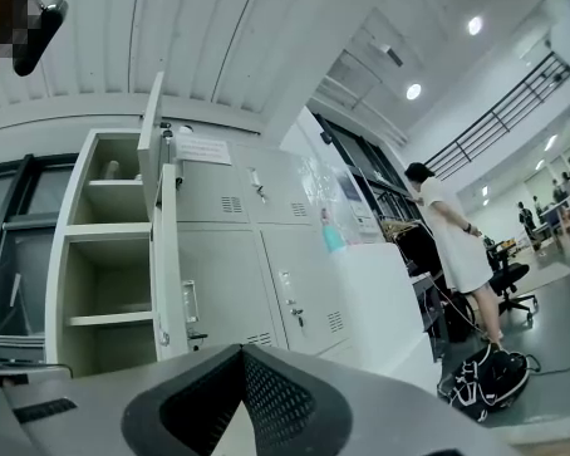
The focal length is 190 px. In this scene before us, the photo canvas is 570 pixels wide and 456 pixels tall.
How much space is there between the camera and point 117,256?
0.479 meters

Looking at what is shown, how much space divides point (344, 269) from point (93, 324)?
31.67 inches

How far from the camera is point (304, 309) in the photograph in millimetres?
559

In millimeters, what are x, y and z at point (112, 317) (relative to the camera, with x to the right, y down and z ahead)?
(-372, 190, 280)

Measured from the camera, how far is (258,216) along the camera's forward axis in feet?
2.132

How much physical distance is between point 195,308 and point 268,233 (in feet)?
1.104

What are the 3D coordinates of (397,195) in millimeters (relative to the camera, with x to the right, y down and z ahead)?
(2509, -757, 4110)

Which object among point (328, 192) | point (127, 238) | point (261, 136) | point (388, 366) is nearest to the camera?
point (127, 238)

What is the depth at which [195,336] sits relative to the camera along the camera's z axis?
362mm

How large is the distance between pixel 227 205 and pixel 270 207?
0.165m

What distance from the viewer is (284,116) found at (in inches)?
64.48

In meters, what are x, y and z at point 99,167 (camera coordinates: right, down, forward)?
(-0.704, -0.268, 0.524)

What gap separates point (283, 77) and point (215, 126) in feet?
2.377

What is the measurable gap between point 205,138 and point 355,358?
102.5 centimetres

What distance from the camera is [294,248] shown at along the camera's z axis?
663 mm

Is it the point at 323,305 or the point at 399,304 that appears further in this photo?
the point at 399,304

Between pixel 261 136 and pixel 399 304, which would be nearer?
pixel 399 304

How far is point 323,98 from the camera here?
157.94 inches

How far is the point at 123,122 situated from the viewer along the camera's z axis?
3.409 ft

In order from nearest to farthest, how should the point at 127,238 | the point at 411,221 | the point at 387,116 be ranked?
the point at 127,238 → the point at 411,221 → the point at 387,116

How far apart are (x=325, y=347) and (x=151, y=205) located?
0.645m

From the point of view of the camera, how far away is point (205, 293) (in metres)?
0.428

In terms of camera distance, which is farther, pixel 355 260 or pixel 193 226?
pixel 355 260
